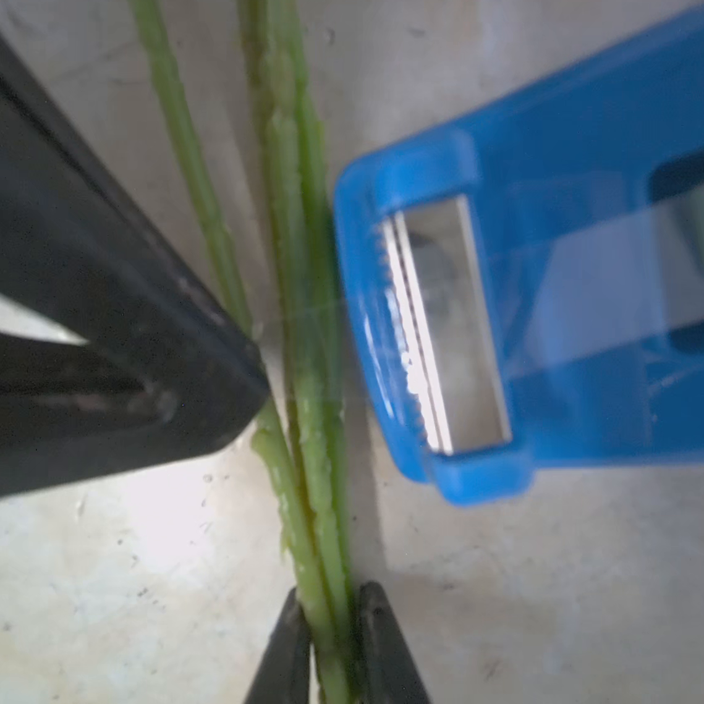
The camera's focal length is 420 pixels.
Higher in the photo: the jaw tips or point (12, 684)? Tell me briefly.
The jaw tips are higher in the photo.
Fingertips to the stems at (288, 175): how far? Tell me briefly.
83 millimetres in a straight line.
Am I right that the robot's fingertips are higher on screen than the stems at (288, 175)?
No.
